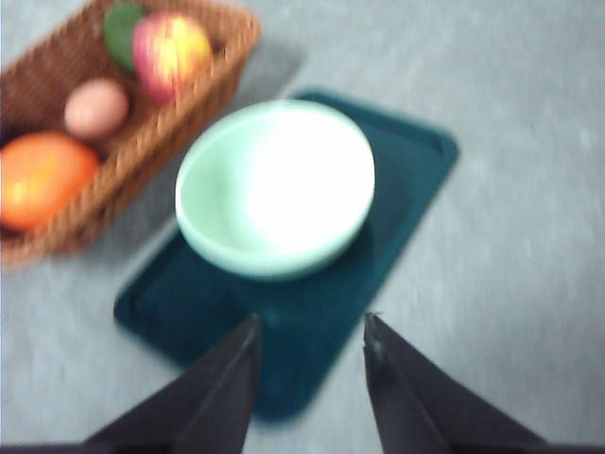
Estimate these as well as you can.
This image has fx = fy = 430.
Q1. Could you work out the distance between point <164, 322> and point <152, 382>?
A: 1.6 inches
B: 2.9 inches
C: 5.1 inches
A1. A

Q2. Say which is nearer to the lens: point <164, 322> or point <171, 391>.
A: point <171, 391>
B: point <164, 322>
A2. A

Q3. Depth reading at point <152, 382>?
A: 7.8 inches
B: 3.6 inches
C: 11.4 inches
D: 5.3 inches
A3. C

Q4. Tell me if point <141, 117> is nearer to the camera than 7 inches.
A: No
B: Yes
A4. A

Q5. How far is point <267, 309> from where the picture was taken?
A: 11.8 inches
B: 48.9 inches
C: 24.1 inches
A5. A

